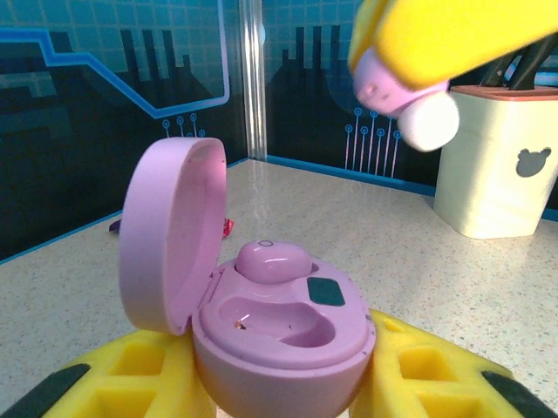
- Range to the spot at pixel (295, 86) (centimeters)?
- That's 80.3cm.
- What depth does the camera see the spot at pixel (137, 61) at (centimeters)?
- 60.9cm, roughly.
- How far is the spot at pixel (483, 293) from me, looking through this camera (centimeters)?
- Around 39.0cm.
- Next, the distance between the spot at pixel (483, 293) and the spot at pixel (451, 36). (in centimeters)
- I'd say 40.9cm.
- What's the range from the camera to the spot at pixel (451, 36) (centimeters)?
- Roughly 6.2cm from the viewpoint.
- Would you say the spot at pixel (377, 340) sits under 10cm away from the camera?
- Yes
